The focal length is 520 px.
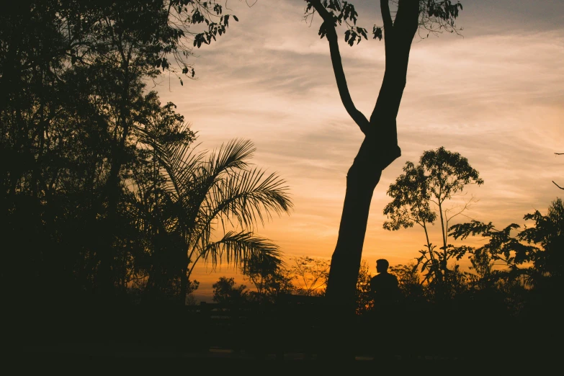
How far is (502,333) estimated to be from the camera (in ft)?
14.7

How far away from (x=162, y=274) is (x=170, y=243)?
0.70 m

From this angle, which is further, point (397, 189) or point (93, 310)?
point (397, 189)

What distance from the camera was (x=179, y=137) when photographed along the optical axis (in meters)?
11.0

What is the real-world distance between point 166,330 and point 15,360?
8.87 ft

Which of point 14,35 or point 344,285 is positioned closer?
point 344,285

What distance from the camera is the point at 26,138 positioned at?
10281 millimetres

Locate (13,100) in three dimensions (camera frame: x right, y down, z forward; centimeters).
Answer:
(-530, -173, 1020)

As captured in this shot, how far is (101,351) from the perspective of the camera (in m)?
6.87

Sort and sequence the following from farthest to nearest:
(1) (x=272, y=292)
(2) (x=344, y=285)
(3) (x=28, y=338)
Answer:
(1) (x=272, y=292) → (3) (x=28, y=338) → (2) (x=344, y=285)

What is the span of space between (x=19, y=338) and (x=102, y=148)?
732 centimetres

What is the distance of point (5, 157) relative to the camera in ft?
27.7

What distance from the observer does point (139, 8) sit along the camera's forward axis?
900cm

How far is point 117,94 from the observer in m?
15.9

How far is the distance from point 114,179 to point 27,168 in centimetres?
419

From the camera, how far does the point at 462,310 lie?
5539 mm

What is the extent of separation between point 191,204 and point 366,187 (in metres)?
4.04

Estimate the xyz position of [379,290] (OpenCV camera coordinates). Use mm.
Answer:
(1395, 1461, 7359)

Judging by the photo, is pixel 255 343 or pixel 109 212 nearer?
pixel 255 343

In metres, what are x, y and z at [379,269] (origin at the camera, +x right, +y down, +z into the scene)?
(1.44, 1.21, 7.64)

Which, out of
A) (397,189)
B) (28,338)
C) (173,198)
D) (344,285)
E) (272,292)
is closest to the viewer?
(344,285)

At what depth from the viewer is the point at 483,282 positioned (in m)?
4.61

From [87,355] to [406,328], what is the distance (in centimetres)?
431
